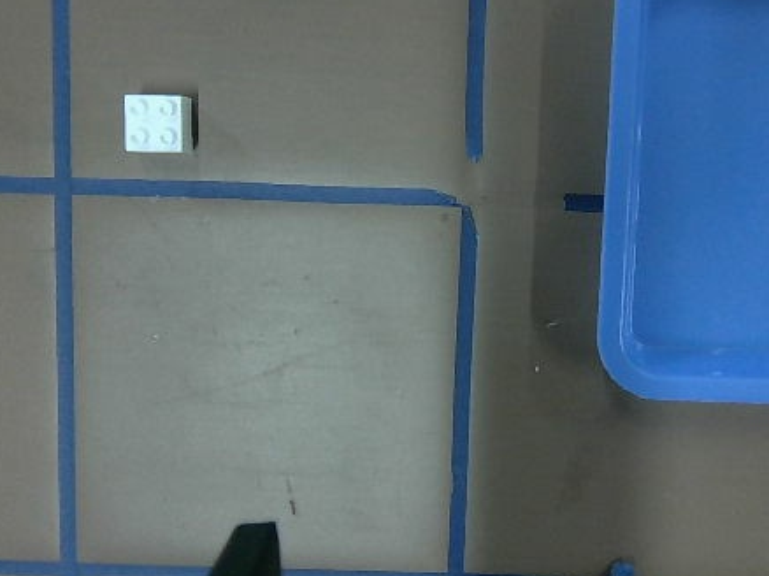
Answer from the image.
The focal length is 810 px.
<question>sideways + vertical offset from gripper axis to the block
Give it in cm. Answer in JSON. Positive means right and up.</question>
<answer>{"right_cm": -19.3, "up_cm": 9.0}</answer>
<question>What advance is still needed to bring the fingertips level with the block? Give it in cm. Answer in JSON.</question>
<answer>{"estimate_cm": 31.2}</answer>
